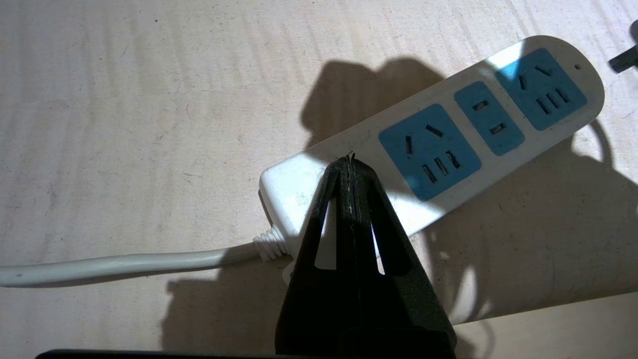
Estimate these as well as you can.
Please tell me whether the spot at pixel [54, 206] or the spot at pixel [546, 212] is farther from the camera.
The spot at pixel [546, 212]

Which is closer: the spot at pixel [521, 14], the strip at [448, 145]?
The strip at [448, 145]

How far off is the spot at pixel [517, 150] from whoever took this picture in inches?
~5.5 inches

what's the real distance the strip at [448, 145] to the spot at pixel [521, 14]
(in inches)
~4.5 inches

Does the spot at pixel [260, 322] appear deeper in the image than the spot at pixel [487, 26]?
No

